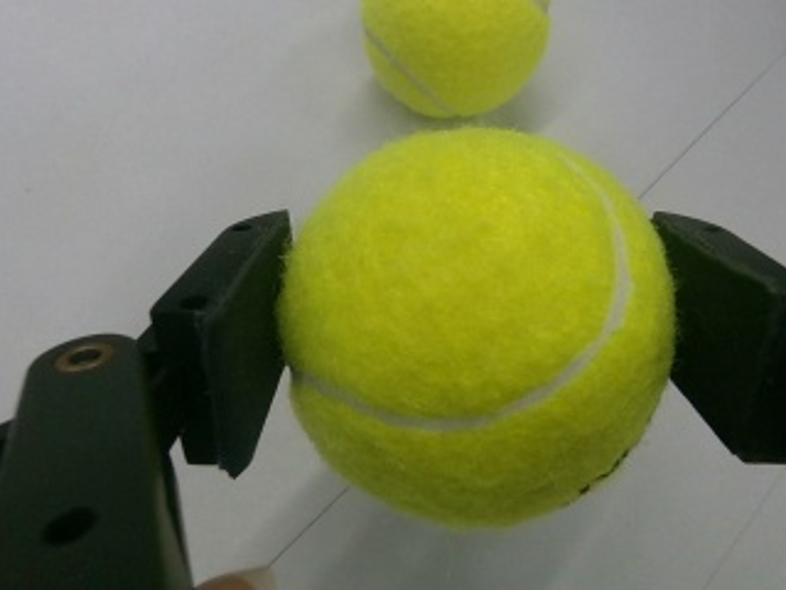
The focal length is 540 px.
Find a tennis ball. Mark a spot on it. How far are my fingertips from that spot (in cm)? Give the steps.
Where the fingertips would meet: at (458, 271), depth ≈ 10.8 cm
Tennis ball: at (475, 303), depth ≈ 7.6 cm
Forward = object depth - fingertip depth = 7.6 - 10.8 = -3.2 cm
Right of the fingertips ≈ 0.1 cm
Down from the fingertips ≈ 0.6 cm
Total distance = √(forward² + right² + down²) = √((-3.2)² + 0.1² + 0.6²) = 3.3 cm
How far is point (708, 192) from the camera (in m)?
0.205
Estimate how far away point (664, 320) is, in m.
0.085
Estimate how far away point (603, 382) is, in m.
0.077
